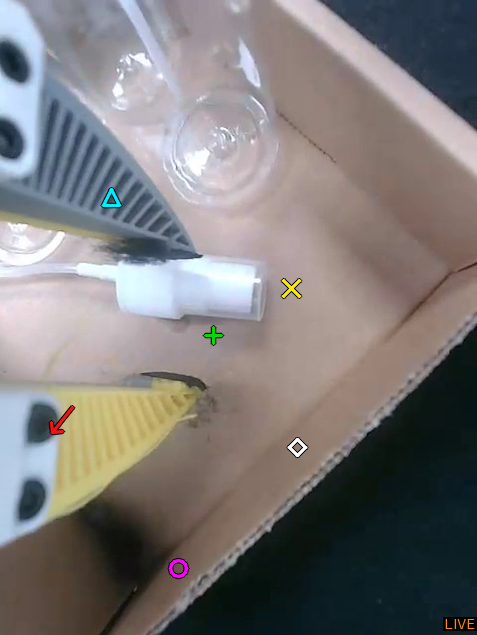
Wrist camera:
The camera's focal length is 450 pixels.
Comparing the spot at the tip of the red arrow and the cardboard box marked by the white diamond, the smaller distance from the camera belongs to the spot at the tip of the red arrow.
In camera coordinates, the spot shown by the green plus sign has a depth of 145 mm.
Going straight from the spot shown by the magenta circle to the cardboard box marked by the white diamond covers 44 mm.
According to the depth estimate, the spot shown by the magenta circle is 117 mm from the camera.
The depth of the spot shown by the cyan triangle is 97 mm.
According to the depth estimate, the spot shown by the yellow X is 142 mm from the camera.
